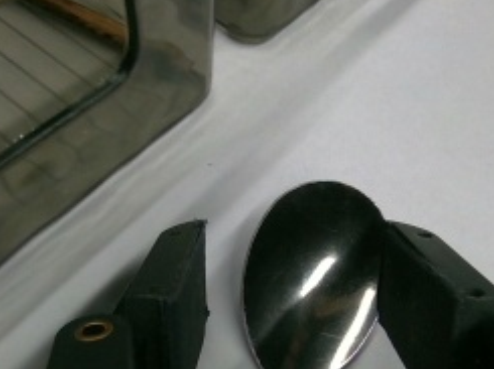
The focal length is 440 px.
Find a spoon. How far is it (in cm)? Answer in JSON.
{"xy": [313, 259], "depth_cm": 9.7}
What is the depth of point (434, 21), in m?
0.179
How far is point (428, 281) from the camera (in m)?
0.074
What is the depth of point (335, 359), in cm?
9.3
